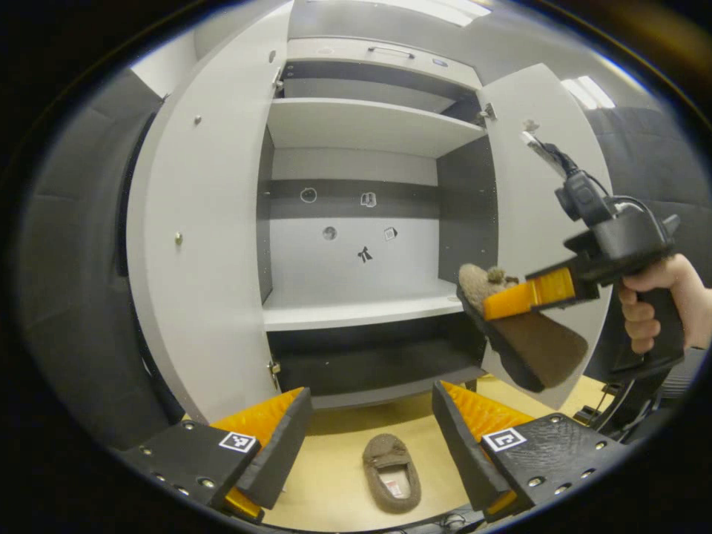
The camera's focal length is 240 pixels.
Prompt: What's the distance from my viewpoint to the shoe cabinet seen at column 364, row 223? Answer in inches. Format: JSON
Response: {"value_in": 22.3}

Prompt: Depth reading at point column 167, row 307? Answer in inches. Format: JSON
Response: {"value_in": 4.1}

Prompt: Please identify which of point column 363, row 186 and point column 383, row 390 is nearest the camera. Format: JSON
Response: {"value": "point column 383, row 390"}

Prompt: Point column 225, row 224 further away than point column 478, row 184? Format: JSON
Response: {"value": false}

Prompt: Camera distance of point column 254, row 370? Answer in inches. Format: JSON
Response: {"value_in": 10.2}

Prompt: At what distance from the camera does point column 475, row 147 appear? Answer in inches. Format: JSON
Response: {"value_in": 17.2}

